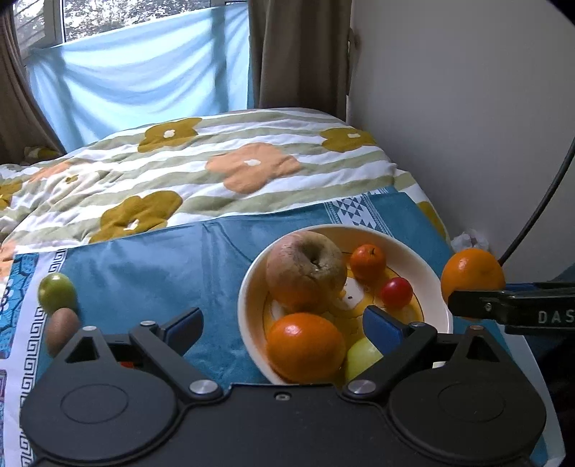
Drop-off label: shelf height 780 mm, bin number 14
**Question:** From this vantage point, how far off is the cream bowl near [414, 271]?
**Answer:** 26.8 centimetres

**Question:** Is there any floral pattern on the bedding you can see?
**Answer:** Yes, large flowers

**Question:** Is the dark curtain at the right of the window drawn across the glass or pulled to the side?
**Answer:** It is pulled to the side.

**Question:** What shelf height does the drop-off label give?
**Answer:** 780 mm

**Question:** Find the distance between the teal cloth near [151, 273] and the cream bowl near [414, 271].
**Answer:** 30.1 centimetres

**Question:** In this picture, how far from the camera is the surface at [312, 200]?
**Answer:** 70.4 centimetres

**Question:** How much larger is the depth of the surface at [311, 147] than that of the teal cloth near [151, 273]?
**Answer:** 62.3 centimetres

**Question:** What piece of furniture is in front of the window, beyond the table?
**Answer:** A bed

